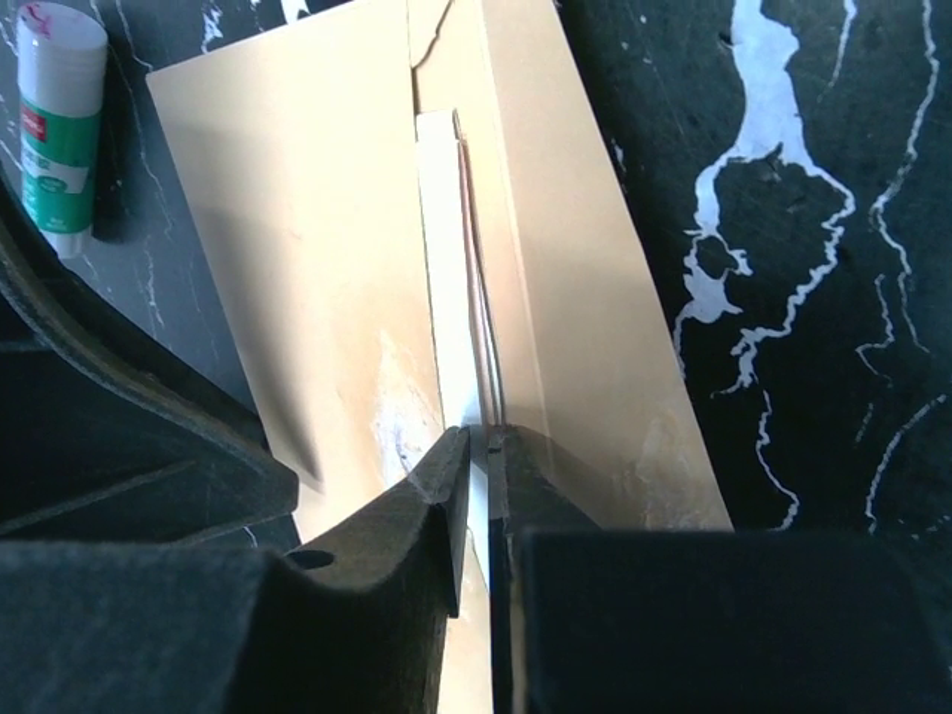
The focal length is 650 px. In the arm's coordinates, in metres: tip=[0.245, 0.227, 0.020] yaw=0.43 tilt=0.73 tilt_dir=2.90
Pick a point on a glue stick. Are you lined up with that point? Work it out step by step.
Glue stick: pixel (60, 33)
Spot straight below the gripper: (491, 428)
Error right in the image: about -0.128 m
Error up in the image: about 0.086 m
Image right, in the arm's axes = (cos(yaw), sin(yaw)) = (cos(0.43), sin(0.43)) = (0.909, 0.417)
Image up, in the arm's axes = (-sin(yaw), cos(yaw)) = (-0.417, 0.909)
Move = error right * image right + error up * image up = -0.128 * (0.909, 0.417) + 0.086 * (-0.417, 0.909) = (-0.152, 0.025) m
New position = tip + move = (0.245, 0.227) + (-0.152, 0.025) = (0.093, 0.252) m
Distance to move = sqrt((-0.152)^2 + 0.025^2) = 0.154 m
Lined up (within 0.02 m)? 0.154 >= 0.02, so no
